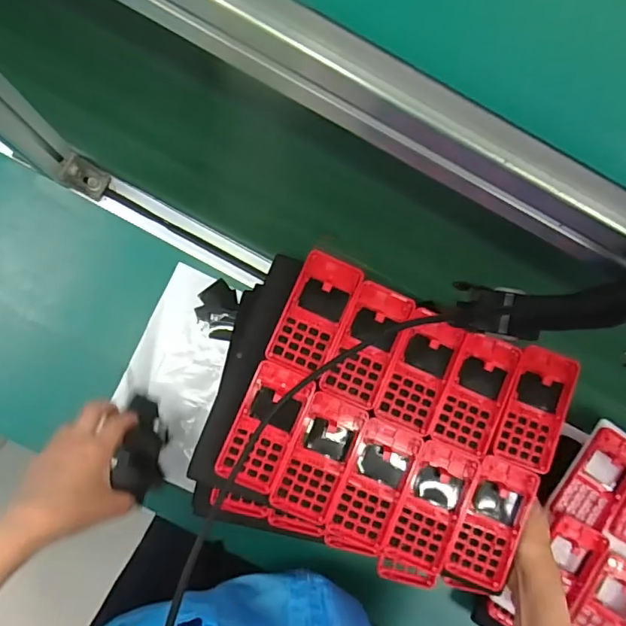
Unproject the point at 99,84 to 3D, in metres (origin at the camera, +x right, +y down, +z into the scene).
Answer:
(-0.273, -0.293, 0.653)

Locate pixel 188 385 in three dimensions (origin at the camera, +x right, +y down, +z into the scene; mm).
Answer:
(-157, 92, 643)

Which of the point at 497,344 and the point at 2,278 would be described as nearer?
the point at 497,344

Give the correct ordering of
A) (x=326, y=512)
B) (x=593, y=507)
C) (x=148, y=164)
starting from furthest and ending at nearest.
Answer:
(x=148, y=164), (x=593, y=507), (x=326, y=512)

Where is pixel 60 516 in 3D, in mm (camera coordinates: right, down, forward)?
(-202, 163, 408)

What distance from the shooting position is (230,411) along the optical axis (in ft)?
1.713

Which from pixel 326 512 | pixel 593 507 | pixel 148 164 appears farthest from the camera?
pixel 148 164

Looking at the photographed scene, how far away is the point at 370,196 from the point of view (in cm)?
70.5

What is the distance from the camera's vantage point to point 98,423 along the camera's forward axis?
493 millimetres

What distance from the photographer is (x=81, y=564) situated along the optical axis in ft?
6.538

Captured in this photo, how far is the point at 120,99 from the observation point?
66.1cm

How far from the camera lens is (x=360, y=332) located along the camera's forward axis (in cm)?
55.4

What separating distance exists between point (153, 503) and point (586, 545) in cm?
49.3

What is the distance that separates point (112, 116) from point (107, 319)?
0.870 feet

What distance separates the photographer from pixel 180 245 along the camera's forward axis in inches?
25.87

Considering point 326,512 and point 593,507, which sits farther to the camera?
point 593,507

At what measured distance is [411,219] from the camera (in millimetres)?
703

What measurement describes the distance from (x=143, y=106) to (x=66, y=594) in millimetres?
1978

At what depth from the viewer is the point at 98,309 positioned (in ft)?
2.133

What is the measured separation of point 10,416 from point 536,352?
624 mm

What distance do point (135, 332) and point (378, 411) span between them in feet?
1.080

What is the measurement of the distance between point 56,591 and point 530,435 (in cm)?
205.3
